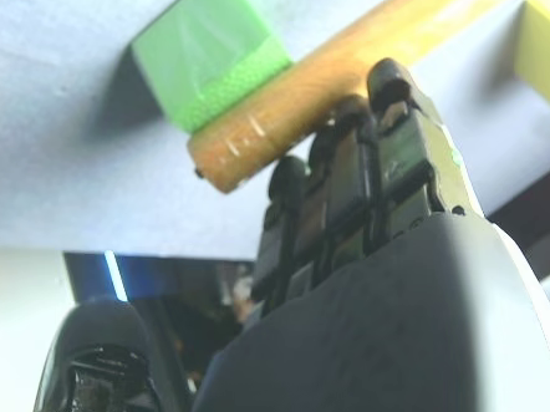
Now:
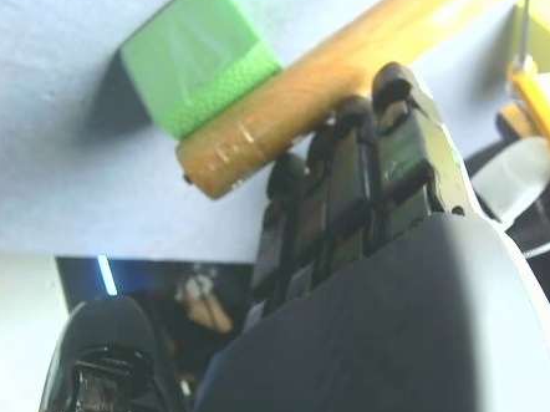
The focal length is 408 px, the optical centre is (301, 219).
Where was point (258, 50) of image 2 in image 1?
[268, 45]
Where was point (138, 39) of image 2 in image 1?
[150, 33]
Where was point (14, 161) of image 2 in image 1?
[25, 155]
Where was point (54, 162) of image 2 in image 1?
[64, 157]
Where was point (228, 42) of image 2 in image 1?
[239, 37]
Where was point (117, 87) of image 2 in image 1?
[129, 82]
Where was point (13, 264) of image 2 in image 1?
[21, 260]
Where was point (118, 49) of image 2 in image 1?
[130, 43]
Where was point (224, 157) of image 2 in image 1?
[235, 151]
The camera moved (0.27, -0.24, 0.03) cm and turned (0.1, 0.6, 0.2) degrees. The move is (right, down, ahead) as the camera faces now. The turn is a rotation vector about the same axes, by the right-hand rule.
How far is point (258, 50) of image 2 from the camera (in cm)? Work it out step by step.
Same point in image 1: (268, 45)
Lens distortion: small
With the camera's turn undone = (268, 45) rotated by (-0.1, -0.6, -0.2) degrees = (263, 46)
Disparity in x = 263 - 258 = 5 px, too small to triangulate
Depth by eye ≈ 17.0 cm
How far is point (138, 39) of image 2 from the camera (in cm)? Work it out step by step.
Same point in image 1: (150, 33)
Lens distortion: small
With the camera's turn undone = (150, 33) rotated by (-0.1, -0.6, -0.2) degrees = (145, 34)
Disparity in x = 145 - 138 = 7 px, too small to triangulate
Depth by eye ≈ 19.6 cm
